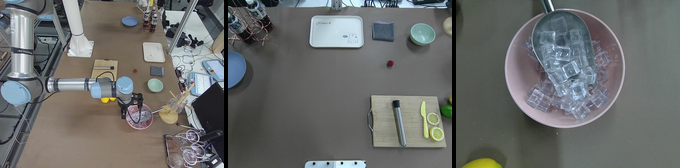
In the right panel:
Q1. Next, the distance between the point at [573, 133] and the metal scoop near [540, 31]. Give it in inches. Round it. Answer in JSON.
A1. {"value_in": 9}

Q2. How far away does the metal scoop near [540, 31] sit from the point where this was shot (inches)? Round it. Answer in JSON.
A2. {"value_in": 11}

Q3. How far into the scene is the point at [495, 101], counting from the camera (inches)? Round it. Answer in JSON.
A3. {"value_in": 14}

Q4. How far into the scene is the point at [511, 107], counting from the camera (inches)? Round it. Answer in JSON.
A4. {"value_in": 14}

Q5. Report the depth value at the point at [633, 45]. Give it in inches. Round it. Answer in JSON.
A5. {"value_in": 14}

